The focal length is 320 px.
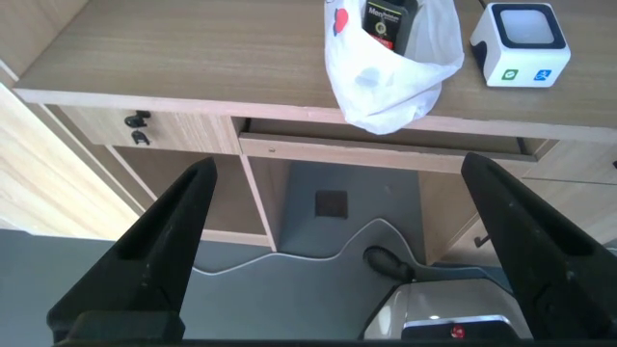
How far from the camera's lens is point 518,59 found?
41.3 cm

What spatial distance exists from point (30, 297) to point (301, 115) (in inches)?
41.50

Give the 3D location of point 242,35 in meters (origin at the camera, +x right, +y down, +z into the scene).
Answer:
(-0.104, -0.237, 0.515)

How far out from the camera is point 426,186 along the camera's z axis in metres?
1.030

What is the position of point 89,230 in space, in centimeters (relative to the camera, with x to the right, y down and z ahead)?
(-60.8, 14.6, 87.8)

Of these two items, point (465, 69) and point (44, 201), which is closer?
point (465, 69)

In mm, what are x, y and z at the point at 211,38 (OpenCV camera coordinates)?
(-154, -230, 510)

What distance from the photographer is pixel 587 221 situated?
2.073ft

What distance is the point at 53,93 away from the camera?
44.8cm

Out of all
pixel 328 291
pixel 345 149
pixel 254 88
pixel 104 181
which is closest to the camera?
pixel 254 88

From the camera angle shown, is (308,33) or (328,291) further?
(328,291)

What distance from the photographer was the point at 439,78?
0.371m

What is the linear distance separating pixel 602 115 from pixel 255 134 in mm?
490

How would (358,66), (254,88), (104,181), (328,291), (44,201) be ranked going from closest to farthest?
1. (358,66)
2. (254,88)
3. (104,181)
4. (44,201)
5. (328,291)

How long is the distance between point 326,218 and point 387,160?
1.842 ft

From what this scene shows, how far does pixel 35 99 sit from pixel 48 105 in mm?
32

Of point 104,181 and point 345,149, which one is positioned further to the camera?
point 104,181

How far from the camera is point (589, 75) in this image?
45.5cm

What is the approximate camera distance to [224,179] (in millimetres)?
1016

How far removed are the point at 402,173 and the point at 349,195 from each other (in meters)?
0.218

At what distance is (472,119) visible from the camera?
411mm

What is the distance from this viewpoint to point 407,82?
347mm

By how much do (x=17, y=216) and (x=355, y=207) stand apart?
0.980m
